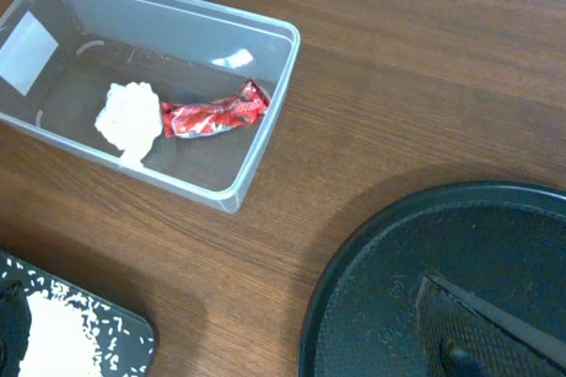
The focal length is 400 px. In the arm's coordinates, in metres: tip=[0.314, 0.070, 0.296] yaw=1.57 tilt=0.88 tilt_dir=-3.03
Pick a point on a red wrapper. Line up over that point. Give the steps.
Red wrapper: at (193, 120)
Going straight down, the gripper lands at: (267, 325)
Gap right in the image ≈ -0.074 m
Gap up in the image ≈ 0.205 m
Image right, in the arm's axes = (cos(yaw), sin(yaw)) = (cos(1.57), sin(1.57)) = (0.001, 1.000)
Image up, in the arm's axes = (-sin(yaw), cos(yaw)) = (-1.000, 0.001)
Move = gap right · image right + gap up · image up = -0.074 · (0.001, 1.000) + 0.205 · (-1.000, 0.001) = (-0.205, -0.074) m
Goal = tip + move = (0.314, 0.070) + (-0.205, -0.074) = (0.109, -0.004) m
Distance to move = √((-0.205)² + (-0.074)²) = 0.218 m
Lined up before the move (within 0.02 m)? 0.218 ≥ 0.02, so no
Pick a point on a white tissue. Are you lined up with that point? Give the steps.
White tissue: at (128, 124)
Going straight down, the gripper lands at: (267, 325)
Gap right in the image ≈ -0.148 m
Gap up in the image ≈ 0.205 m
Image right, in the arm's axes = (cos(yaw), sin(yaw)) = (cos(1.57), sin(1.57)) = (0.001, 1.000)
Image up, in the arm's axes = (-sin(yaw), cos(yaw)) = (-1.000, 0.001)
Move = gap right · image right + gap up · image up = -0.148 · (0.001, 1.000) + 0.205 · (-1.000, 0.001) = (-0.205, -0.148) m
Goal = tip + move = (0.314, 0.070) + (-0.205, -0.148) = (0.109, -0.078) m
Distance to move = √((-0.205)² + (-0.148)²) = 0.253 m
Lined up (within 0.02 m)? 0.253 ≥ 0.02, so no
